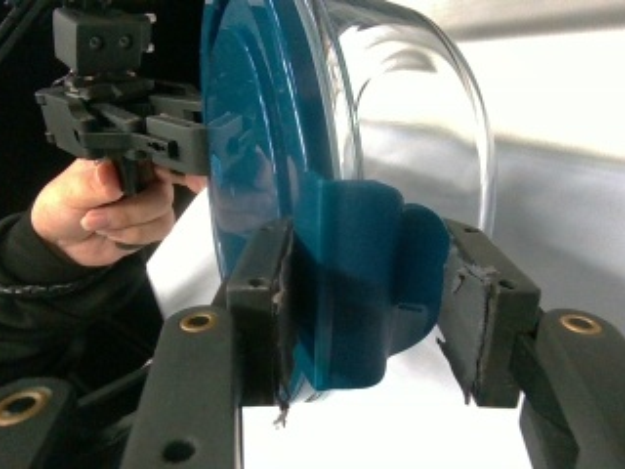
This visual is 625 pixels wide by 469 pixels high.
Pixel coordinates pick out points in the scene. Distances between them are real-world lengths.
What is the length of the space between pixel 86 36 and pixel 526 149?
0.248 meters

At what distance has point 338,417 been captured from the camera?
0.235m

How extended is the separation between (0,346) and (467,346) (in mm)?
393

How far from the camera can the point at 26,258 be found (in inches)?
12.36

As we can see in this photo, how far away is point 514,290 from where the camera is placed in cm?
7.1

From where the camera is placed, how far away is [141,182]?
27.2 centimetres

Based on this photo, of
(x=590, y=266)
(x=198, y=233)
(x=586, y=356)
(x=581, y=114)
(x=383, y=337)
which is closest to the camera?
(x=586, y=356)

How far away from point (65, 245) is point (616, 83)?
1.154ft

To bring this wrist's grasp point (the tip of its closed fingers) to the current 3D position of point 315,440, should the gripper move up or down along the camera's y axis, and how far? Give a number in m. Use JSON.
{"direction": "down", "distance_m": 0.108}

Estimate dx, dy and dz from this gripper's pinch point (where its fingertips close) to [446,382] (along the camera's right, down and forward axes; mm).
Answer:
(53, 62, 90)

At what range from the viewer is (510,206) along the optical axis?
227 mm

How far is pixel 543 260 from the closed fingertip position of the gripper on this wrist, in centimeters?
13.2

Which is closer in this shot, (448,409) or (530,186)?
(448,409)

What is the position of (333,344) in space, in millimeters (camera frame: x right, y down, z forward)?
(4, 24, 91)

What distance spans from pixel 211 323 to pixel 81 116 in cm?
18.9

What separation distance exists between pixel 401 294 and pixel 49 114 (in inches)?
9.19

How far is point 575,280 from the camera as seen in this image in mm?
184

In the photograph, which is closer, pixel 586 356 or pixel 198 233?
pixel 586 356

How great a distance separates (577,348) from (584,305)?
0.138m

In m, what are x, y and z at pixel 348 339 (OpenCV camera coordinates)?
(0.008, 0.022, 0.091)

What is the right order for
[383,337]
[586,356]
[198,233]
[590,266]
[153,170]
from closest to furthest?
1. [586,356]
2. [383,337]
3. [590,266]
4. [153,170]
5. [198,233]

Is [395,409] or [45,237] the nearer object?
[395,409]

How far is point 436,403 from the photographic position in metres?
0.199

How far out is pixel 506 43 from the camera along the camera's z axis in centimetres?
27.6

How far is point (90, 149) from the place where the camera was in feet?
0.700

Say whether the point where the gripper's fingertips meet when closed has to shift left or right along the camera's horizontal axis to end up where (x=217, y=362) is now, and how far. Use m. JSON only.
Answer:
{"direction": "left", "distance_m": 0.025}

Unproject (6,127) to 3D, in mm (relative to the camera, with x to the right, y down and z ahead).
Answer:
(-710, -247, 991)
